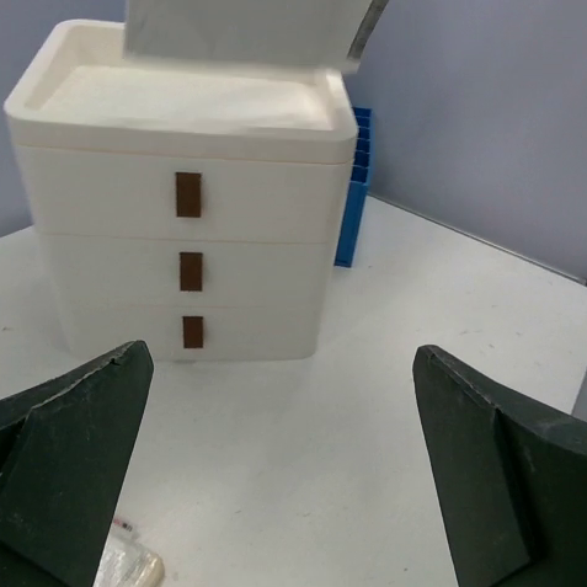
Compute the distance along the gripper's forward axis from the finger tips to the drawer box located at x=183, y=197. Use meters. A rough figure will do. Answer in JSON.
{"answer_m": 0.23}
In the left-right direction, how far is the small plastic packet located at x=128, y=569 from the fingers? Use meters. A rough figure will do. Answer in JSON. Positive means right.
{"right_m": -0.12}
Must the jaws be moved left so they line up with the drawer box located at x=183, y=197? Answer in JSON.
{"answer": true}
